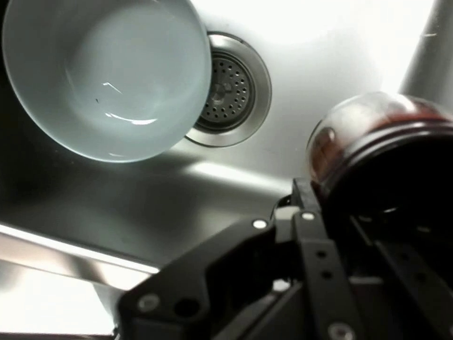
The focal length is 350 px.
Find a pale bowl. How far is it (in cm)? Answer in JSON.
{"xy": [122, 95], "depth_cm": 37.2}
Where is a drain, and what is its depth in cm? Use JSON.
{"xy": [228, 95], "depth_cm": 37.0}
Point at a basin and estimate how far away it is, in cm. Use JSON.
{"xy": [272, 157], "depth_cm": 38.5}
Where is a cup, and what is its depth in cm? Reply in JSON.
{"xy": [366, 117], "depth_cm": 15.5}
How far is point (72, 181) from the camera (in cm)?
35.5
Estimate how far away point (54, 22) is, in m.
0.34
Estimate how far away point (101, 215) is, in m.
0.32
